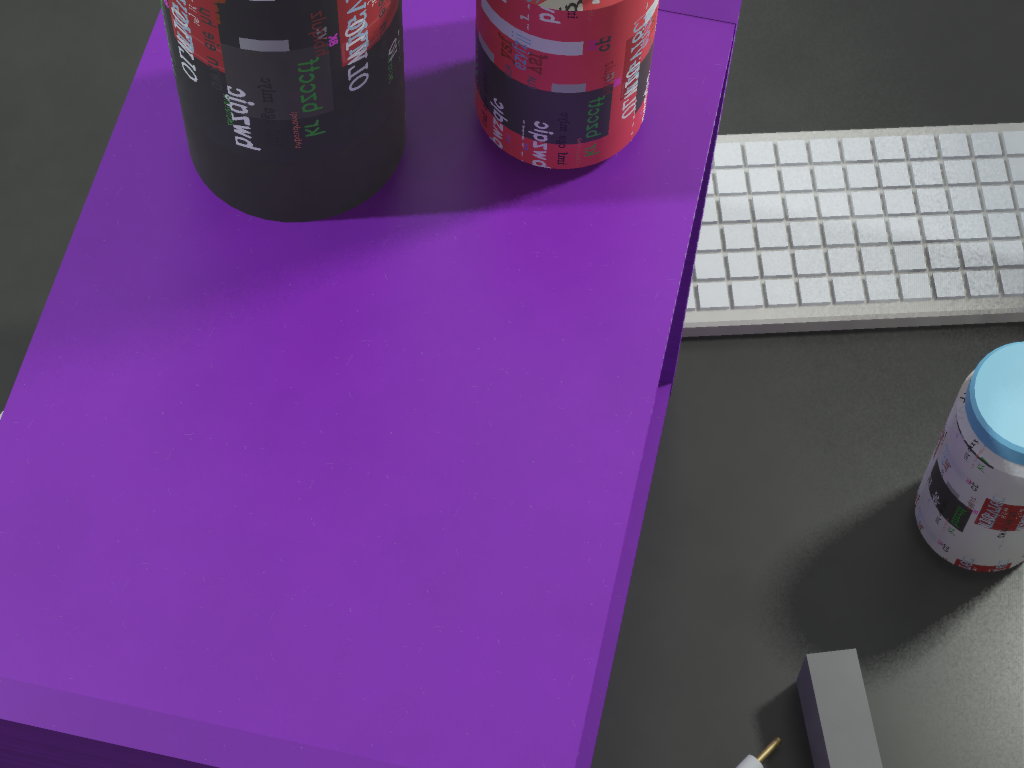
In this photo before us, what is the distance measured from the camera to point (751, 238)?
1190 mm

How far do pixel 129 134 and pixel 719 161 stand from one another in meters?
0.46

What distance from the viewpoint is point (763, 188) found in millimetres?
1208

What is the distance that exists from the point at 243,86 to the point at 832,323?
0.51 metres

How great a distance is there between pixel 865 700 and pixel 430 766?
37.6 centimetres

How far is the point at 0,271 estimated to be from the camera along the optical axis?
1189 millimetres

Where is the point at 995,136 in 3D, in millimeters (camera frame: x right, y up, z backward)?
(282, 145, -1229)

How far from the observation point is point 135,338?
2.622 feet

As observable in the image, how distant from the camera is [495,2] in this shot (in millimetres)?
767

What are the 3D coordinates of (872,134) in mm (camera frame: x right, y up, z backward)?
(211, 146, -1232)

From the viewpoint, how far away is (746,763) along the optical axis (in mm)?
1044

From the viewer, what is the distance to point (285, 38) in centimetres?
72.8

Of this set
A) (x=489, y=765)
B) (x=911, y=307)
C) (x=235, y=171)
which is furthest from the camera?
(x=911, y=307)

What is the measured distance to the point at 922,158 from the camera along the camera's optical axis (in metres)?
1.22

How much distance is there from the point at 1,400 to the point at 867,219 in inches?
19.47

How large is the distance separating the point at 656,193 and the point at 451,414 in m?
0.13

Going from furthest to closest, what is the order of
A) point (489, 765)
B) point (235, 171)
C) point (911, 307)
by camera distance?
point (911, 307), point (235, 171), point (489, 765)

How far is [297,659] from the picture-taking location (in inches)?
29.00

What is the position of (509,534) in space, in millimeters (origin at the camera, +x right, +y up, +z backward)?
(-1, -55, -762)

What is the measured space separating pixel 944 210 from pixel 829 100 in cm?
10.8

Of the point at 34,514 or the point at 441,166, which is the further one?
the point at 441,166

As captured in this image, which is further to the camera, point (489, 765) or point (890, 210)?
point (890, 210)
